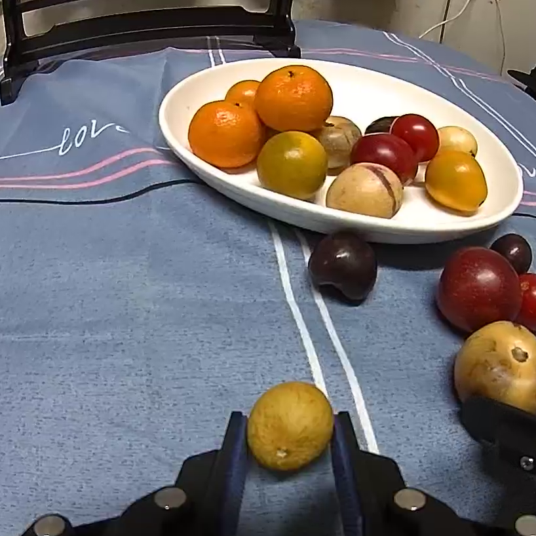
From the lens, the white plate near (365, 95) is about 32 cm away.
